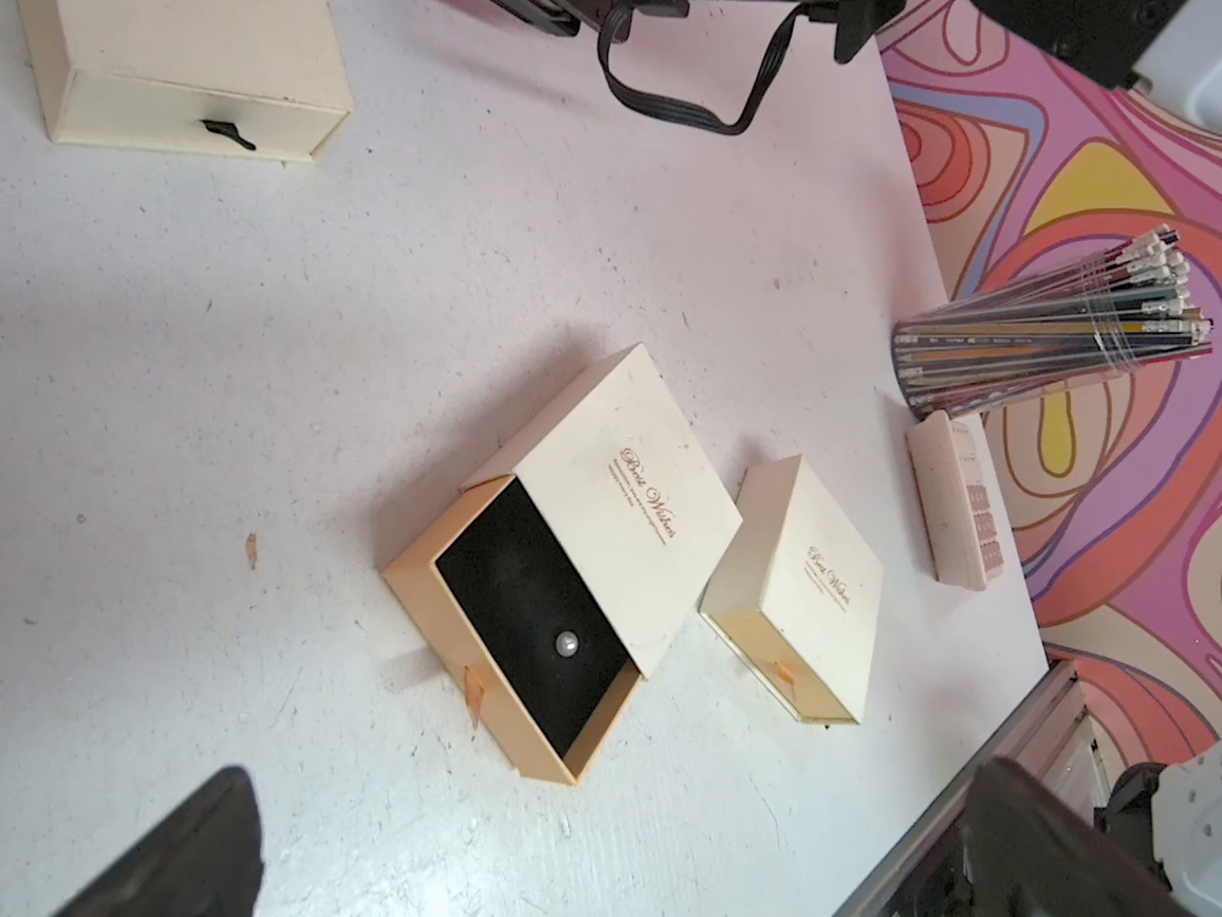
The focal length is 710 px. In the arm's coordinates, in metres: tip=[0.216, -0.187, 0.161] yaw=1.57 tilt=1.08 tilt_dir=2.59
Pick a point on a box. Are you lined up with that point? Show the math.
Box: at (793, 595)
Going straight down, the gripper lands at: (226, 761)
Gap right in the picture ≈ 0.226 m
Gap up in the picture ≈ 0.058 m
Picture right, in the arm's axes = (cos(yaw), sin(yaw)) = (cos(1.57), sin(1.57)) = (0.001, 1.000)
Picture up, in the arm's axes = (-sin(yaw), cos(yaw)) = (-1.000, 0.001)
Move = gap right × picture right + gap up × picture up = 0.226 × (0.001, 1.000) + 0.058 × (-1.000, 0.001) = (-0.058, 0.226) m
New position = tip + move = (0.216, -0.187) + (-0.058, 0.226) = (0.158, 0.039) m
Length of the move = √((-0.058)² + 0.226²) = 0.233 m
Lined up (within 0.02 m)? 0.233 ≥ 0.02, so no
